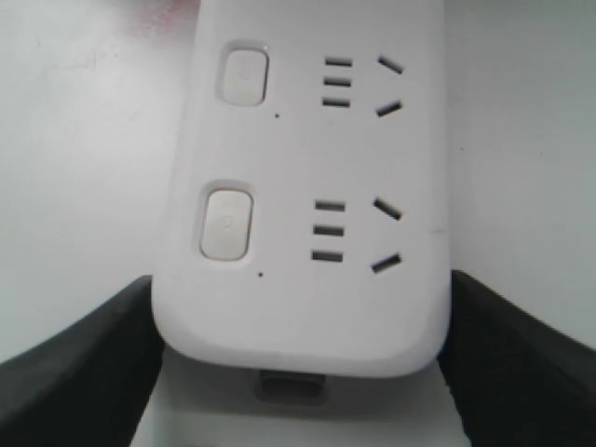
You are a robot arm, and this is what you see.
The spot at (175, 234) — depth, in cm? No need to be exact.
10 cm.
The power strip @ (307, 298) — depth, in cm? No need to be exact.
9 cm.
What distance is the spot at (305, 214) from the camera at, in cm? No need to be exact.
10 cm.
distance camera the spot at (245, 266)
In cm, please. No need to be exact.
10 cm.
